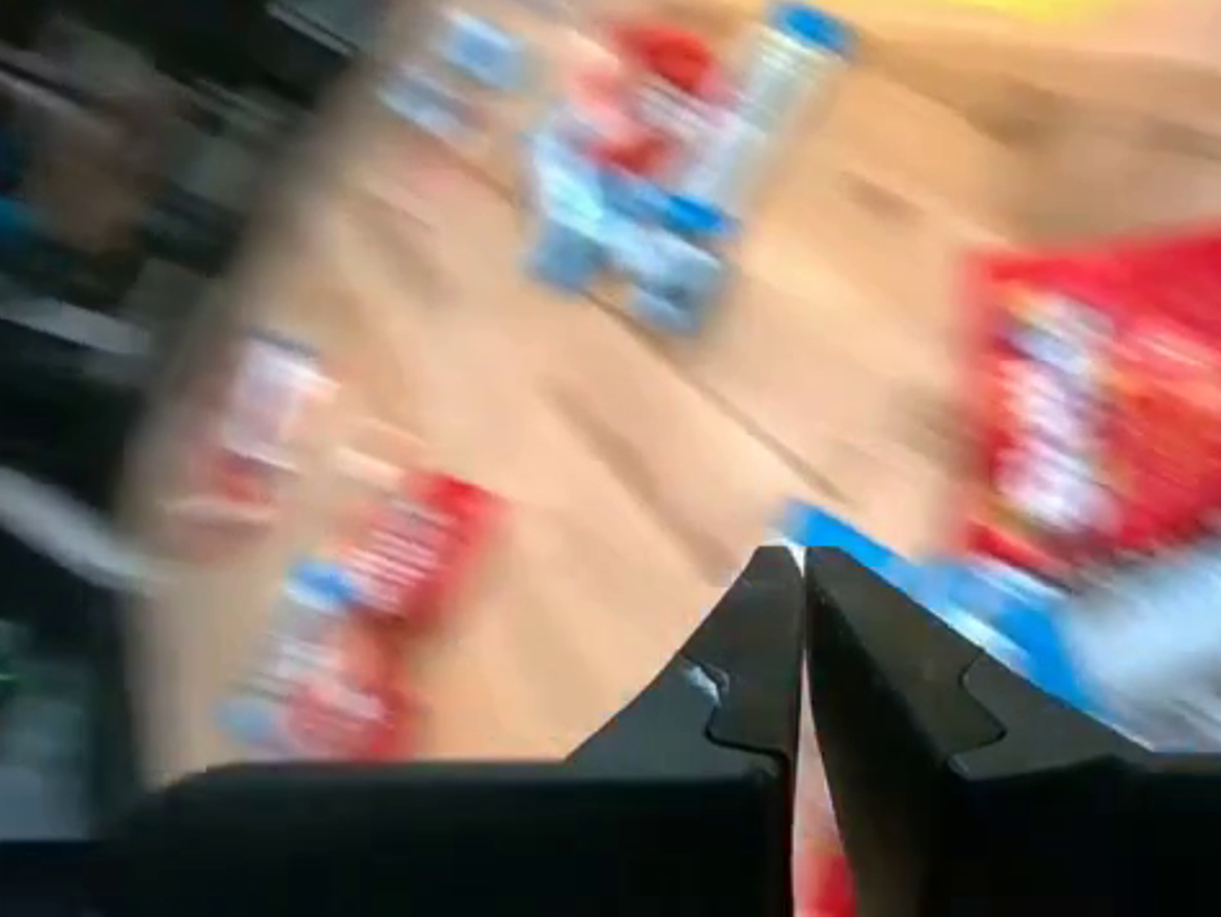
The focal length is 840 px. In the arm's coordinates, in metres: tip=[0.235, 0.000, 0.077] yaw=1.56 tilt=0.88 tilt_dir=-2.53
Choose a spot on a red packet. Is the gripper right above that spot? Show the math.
Red packet: at (1129, 428)
Going straight down, the gripper lands at: (1020, 641)
Gap right in the image ~ 0.028 m
Gap up in the image ~ 0.042 m
Image right, in the arm's axes = (cos(yaw), sin(yaw)) = (cos(1.56), sin(1.56)) = (0.011, 1.000)
Image up, in the arm's axes = (-sin(yaw), cos(yaw)) = (-1.000, 0.011)
Move = gap right * image right + gap up * image up = 0.028 * (0.011, 1.000) + 0.042 * (-1.000, 0.011) = (-0.042, 0.028) m
Target = tip + move = (0.235, 0.000) + (-0.042, 0.028) = (0.193, 0.028) m
Length of the move = sqrt((-0.042)**2 + 0.028**2) = 0.050 m
Lined up (within 0.02 m)? 0.050 >= 0.02, so no
